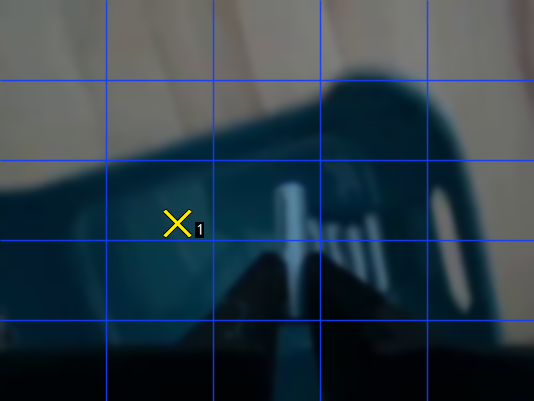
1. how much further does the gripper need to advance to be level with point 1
87 mm
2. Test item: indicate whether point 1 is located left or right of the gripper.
Left
